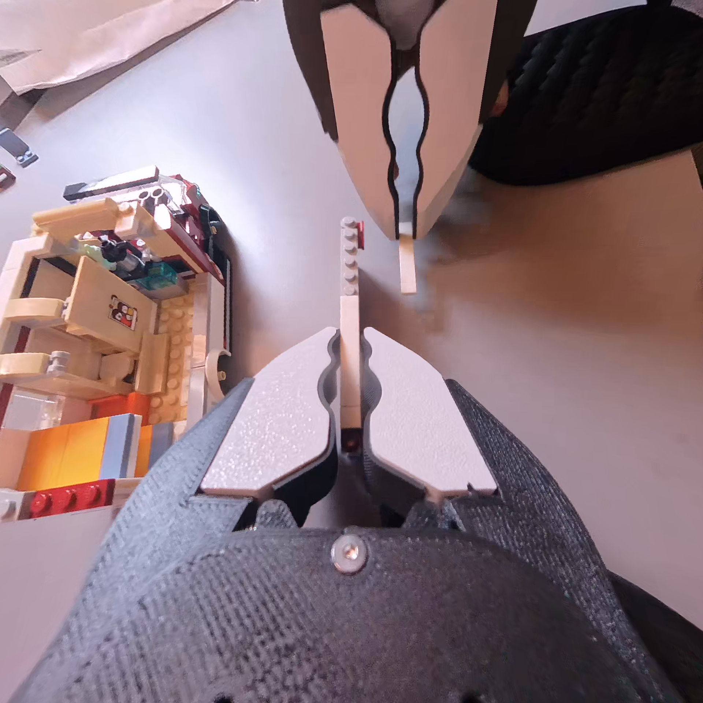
Say the depth of point [3, 565]. I need it in inches. -> 5.7
Say the depth of point [24, 651]. I need it in inches. -> 5.1
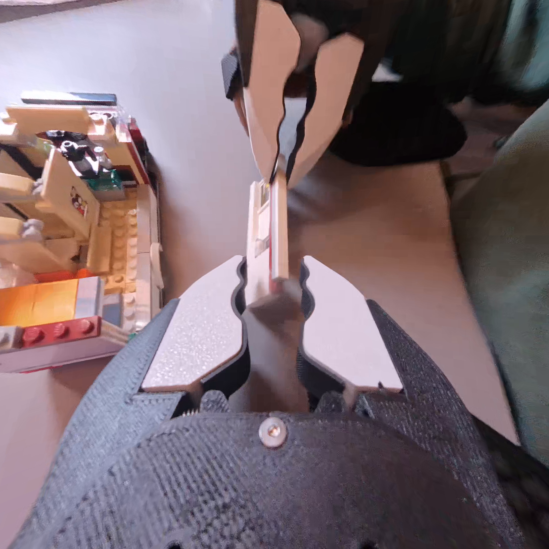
Say the depth of point [516, 204]. I need it in inches. -> 6.8
Say the depth of point [114, 230]. I need it in inches. -> 6.0
